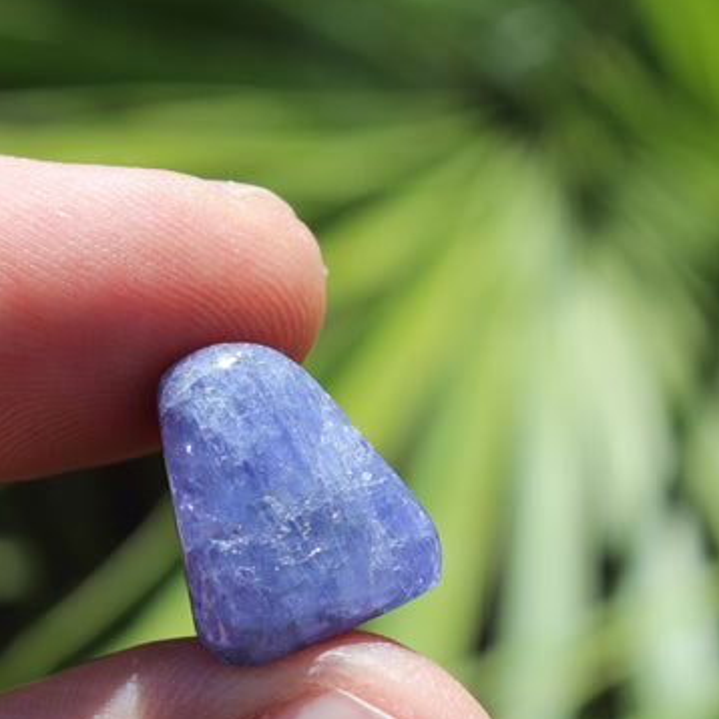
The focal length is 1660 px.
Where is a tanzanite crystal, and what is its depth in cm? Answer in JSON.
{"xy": [284, 509], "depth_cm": 8.6}
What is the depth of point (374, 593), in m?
0.087
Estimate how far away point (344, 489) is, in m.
0.088
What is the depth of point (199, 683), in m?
0.086
